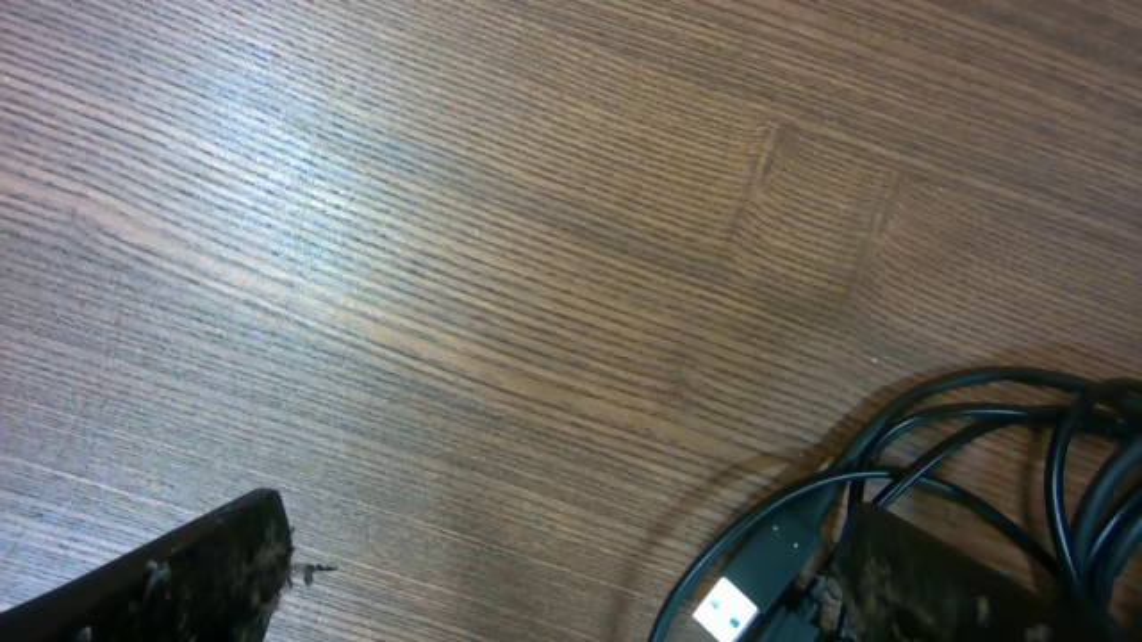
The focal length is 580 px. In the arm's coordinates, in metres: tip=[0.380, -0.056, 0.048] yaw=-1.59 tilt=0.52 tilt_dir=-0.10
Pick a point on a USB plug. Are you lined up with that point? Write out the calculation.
USB plug: at (741, 598)
Going straight down, the gripper lands at: (558, 463)
Error right in the picture ≈ 0.048 m
Error up in the picture ≈ -0.034 m
Picture right, in the arm's axes = (cos(yaw), sin(yaw)) = (cos(-1.59), sin(-1.59)) = (-0.019, -1.000)
Picture up, in the arm's axes = (-sin(yaw), cos(yaw)) = (1.000, -0.019)
Move = error right × picture right + error up × picture up = 0.048 × (-0.019, -1.000) + (-0.034) × (1.000, -0.019) = (-0.035, -0.047) m
Goal = tip + move = (0.380, -0.056) + (-0.035, -0.047) = (0.345, -0.103) m
Length of the move = √((-0.035)² + (-0.047)²) = 0.059 m
Lined up (within 0.02 m)? 0.059 ≥ 0.02, so no
